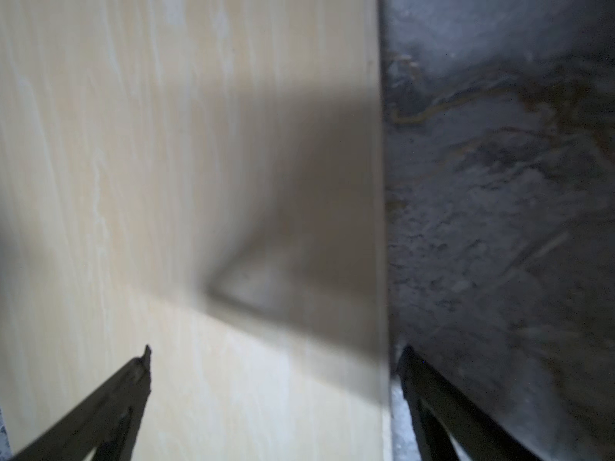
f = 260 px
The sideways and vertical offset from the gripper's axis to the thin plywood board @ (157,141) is 5.3 cm left and 6.9 cm up.
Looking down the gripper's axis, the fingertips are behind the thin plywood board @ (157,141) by 5.1 cm.
